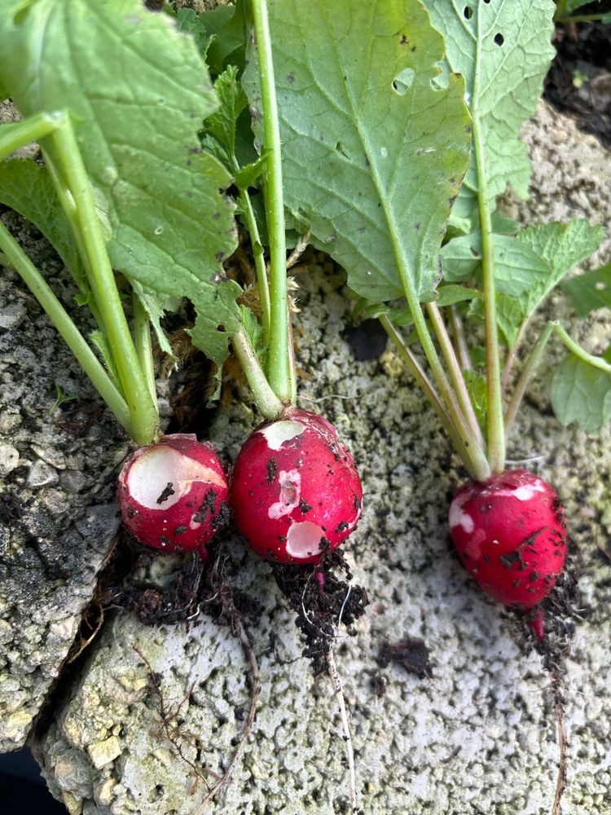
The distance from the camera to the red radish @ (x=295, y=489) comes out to 7.3 inches.
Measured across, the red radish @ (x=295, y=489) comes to 1.2 inches.
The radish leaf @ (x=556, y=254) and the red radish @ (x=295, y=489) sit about 3.4 inches from each other.
